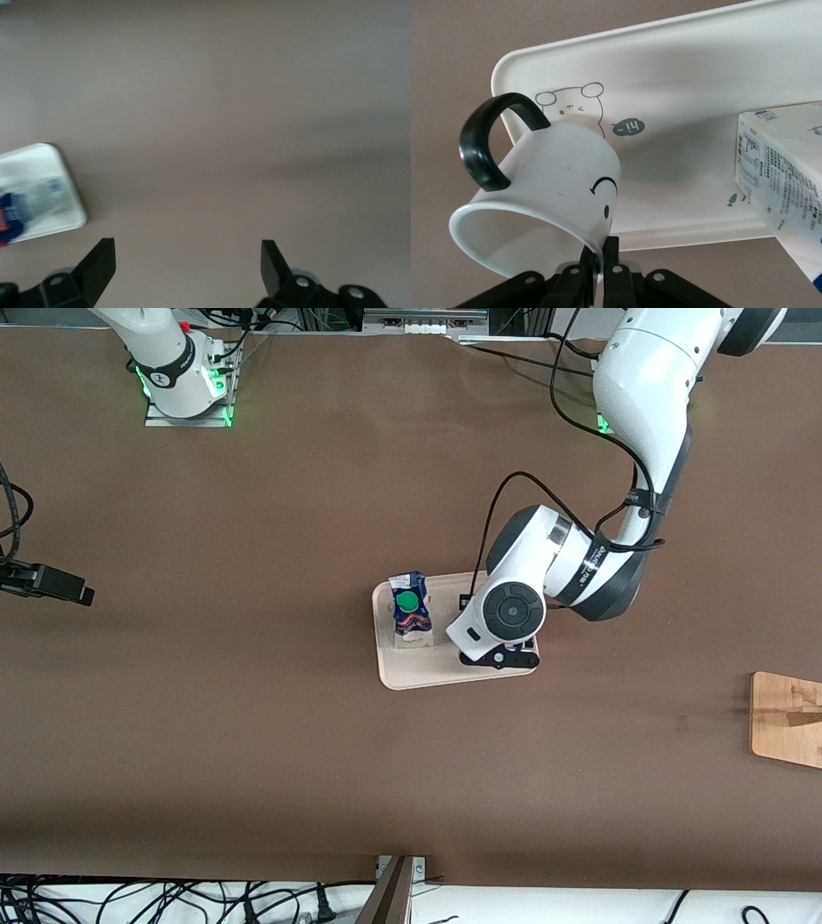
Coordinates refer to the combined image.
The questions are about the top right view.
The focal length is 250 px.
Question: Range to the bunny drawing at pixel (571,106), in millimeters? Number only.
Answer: 214

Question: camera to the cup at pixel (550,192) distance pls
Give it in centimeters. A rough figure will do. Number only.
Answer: 13

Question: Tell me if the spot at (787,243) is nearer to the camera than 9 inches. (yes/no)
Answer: Yes

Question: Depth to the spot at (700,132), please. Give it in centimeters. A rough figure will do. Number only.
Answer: 22

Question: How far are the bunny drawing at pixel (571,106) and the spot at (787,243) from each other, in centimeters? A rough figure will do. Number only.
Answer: 19

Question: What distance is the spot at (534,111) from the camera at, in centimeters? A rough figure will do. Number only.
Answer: 15

